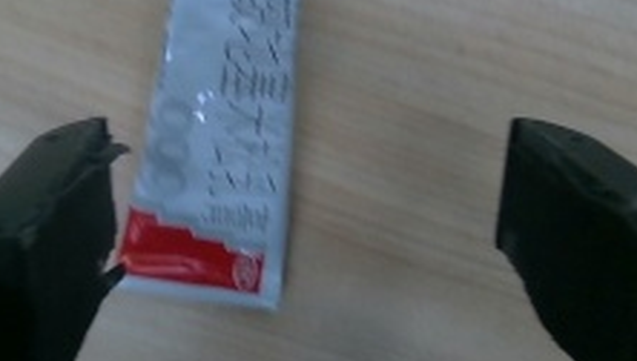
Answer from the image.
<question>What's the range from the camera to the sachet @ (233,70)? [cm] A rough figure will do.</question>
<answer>~11 cm.</answer>
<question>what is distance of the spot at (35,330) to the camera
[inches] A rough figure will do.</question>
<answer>~3 in.</answer>
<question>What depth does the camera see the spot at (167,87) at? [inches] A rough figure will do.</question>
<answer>~4 in.</answer>
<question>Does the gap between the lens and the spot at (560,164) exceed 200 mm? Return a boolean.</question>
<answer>False</answer>
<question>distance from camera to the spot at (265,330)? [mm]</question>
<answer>~136 mm.</answer>
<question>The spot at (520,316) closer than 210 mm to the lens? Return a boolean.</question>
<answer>True</answer>
